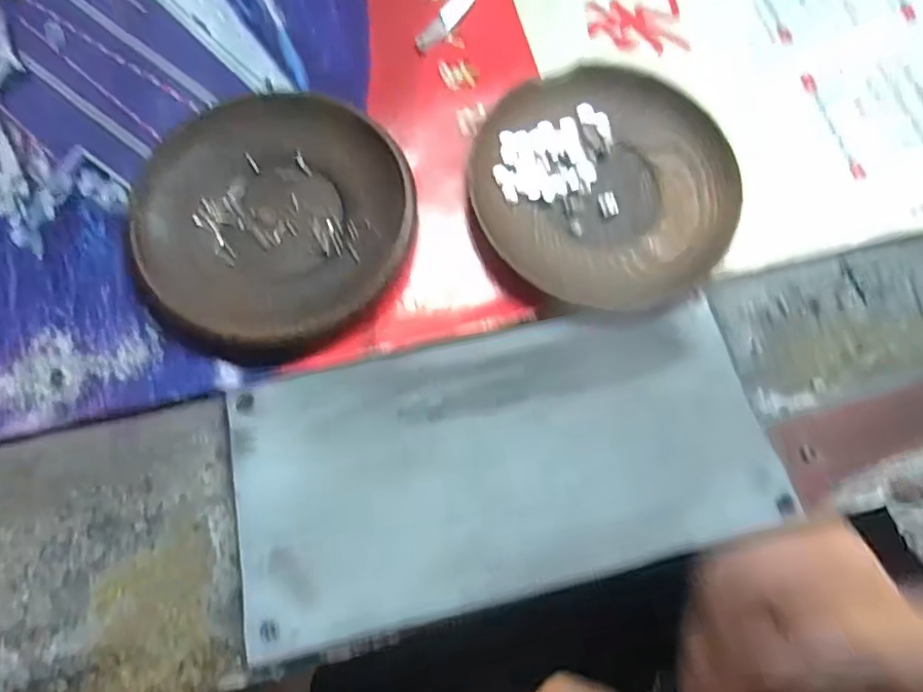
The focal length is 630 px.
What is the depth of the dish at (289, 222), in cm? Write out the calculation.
Endpoints: (127, 218), (417, 218)
Physical size ≈ 12.3 cm
Size in the image = 417 - 127 = 290 px
Distance = focal length × physical size / size in the image = 630 × 12.3 / 290 = 26.7 cm
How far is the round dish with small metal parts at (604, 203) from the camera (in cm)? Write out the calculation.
Endpoints: (465, 186), (742, 186)
Physical size ≈ 12.2 cm
Size in the image = 742 - 465 = 277 px
Distance = focal length × physical size / size in the image = 630 × 12.2 / 277 = 27.7 cm
